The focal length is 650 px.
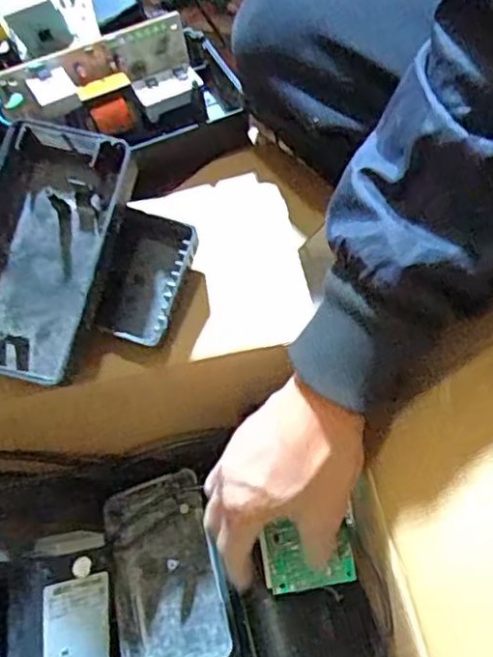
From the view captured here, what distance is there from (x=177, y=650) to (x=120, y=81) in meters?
0.451

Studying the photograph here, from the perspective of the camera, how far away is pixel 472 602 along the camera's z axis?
354 millimetres

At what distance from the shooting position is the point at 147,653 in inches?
20.23

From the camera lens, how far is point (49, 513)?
1.757 feet

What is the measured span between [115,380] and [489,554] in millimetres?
269

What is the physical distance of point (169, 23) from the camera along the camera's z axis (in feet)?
1.793

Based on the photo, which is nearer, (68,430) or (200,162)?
(68,430)

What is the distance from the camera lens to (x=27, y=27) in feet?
1.779

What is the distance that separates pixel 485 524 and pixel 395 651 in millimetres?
129

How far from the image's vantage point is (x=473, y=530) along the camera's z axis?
14.22 inches

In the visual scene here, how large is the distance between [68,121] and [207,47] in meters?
0.141

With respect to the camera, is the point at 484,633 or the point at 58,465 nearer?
the point at 484,633

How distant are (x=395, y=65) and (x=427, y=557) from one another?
320 millimetres

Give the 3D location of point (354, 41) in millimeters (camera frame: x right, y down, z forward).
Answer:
(75, -197, 436)

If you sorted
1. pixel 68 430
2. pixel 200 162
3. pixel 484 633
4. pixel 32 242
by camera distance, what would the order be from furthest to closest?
1. pixel 200 162
2. pixel 68 430
3. pixel 32 242
4. pixel 484 633

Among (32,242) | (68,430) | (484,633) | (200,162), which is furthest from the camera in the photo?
(200,162)

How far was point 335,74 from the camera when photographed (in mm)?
445

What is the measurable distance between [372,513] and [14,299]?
0.274m

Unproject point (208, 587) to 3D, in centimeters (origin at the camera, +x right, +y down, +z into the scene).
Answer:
(-2.8, 20.4, 52.1)

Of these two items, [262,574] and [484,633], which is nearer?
[484,633]

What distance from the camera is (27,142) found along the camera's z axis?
1.479ft

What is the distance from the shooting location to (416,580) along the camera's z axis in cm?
38.0

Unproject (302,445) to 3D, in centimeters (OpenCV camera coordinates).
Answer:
(3.4, 6.9, 38.2)
